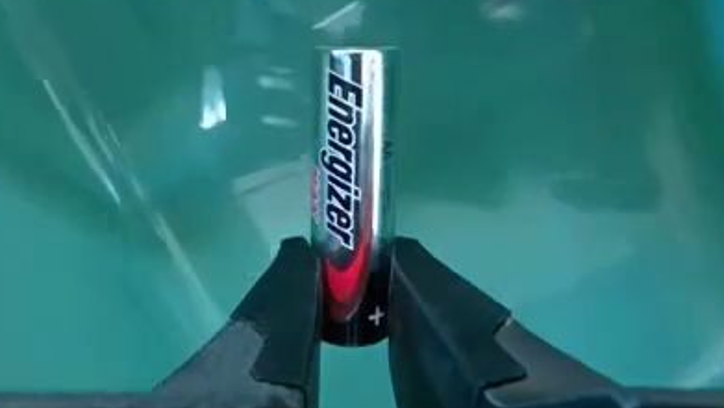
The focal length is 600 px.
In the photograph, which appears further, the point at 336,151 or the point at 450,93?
the point at 450,93

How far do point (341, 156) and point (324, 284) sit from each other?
0.067ft

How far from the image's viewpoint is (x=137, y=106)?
12.8cm

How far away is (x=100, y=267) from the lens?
0.135m

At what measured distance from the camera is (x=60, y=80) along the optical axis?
0.418 ft

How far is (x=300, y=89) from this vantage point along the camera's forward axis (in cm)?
12.3

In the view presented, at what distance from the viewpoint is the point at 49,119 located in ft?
0.426

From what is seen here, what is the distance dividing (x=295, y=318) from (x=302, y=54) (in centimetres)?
6.4

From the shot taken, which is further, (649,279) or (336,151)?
(649,279)

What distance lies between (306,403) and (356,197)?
0.116 ft

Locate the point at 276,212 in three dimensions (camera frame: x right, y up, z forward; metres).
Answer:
(-0.019, -0.002, 0.134)

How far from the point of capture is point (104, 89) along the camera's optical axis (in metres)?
0.127

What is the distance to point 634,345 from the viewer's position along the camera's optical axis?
0.453 ft

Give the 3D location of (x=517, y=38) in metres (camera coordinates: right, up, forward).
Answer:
(0.029, 0.032, 0.115)

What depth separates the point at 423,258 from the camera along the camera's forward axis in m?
0.099

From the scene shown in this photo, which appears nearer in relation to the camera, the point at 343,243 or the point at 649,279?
the point at 343,243

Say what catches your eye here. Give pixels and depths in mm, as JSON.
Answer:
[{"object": "silver battery", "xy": [354, 190], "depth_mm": 92}]

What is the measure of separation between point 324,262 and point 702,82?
0.078 metres
